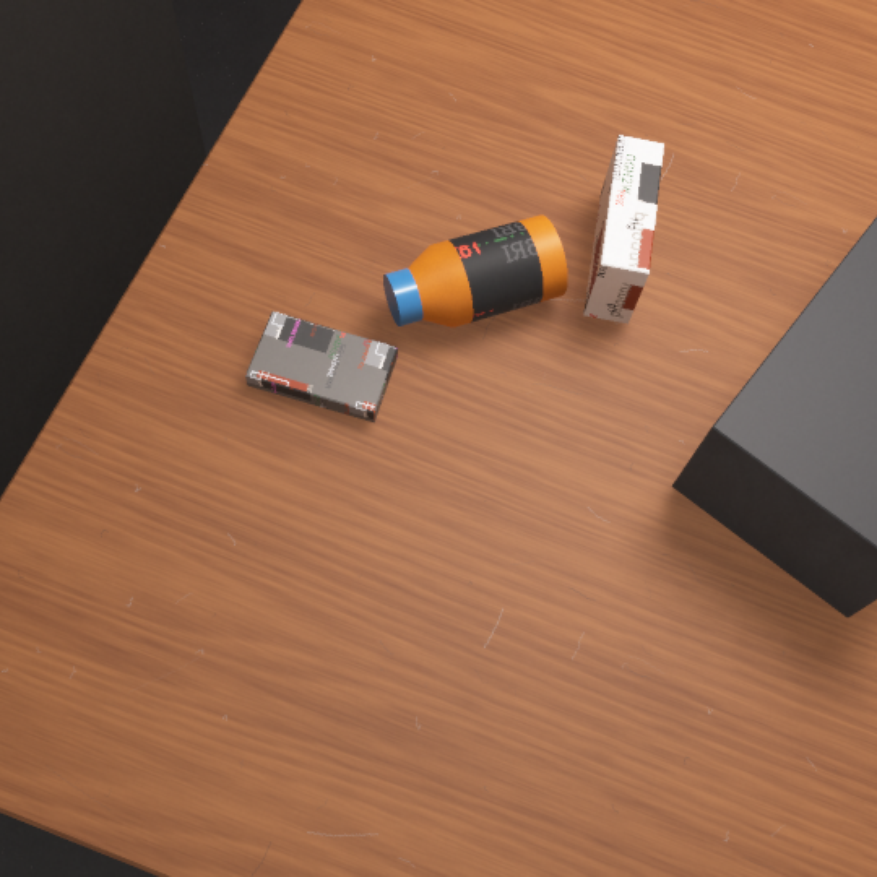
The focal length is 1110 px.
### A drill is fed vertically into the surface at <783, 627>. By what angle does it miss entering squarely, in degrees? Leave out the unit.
0

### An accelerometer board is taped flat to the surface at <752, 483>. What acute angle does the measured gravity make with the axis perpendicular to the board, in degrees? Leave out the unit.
90

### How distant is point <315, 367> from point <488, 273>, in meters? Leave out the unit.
0.11

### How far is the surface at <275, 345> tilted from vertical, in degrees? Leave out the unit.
90

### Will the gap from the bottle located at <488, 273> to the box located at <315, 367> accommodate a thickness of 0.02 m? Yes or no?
no

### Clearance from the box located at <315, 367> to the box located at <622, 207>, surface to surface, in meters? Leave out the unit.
0.11

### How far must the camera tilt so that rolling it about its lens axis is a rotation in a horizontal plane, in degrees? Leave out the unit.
23

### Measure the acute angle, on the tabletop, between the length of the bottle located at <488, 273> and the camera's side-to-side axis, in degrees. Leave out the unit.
20

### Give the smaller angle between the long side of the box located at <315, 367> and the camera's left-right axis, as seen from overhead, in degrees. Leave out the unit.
17

